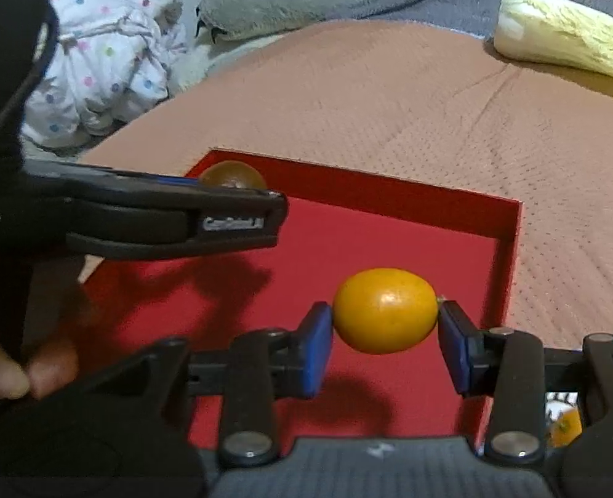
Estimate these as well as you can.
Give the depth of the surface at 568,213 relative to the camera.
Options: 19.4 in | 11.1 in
11.1 in
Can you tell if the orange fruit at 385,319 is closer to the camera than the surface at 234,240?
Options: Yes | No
Yes
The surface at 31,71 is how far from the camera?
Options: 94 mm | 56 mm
94 mm
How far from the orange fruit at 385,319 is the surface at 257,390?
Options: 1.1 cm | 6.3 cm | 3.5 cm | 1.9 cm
6.3 cm
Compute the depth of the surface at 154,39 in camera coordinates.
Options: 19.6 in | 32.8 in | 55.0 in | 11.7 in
32.8 in
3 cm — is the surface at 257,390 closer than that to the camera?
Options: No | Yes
No
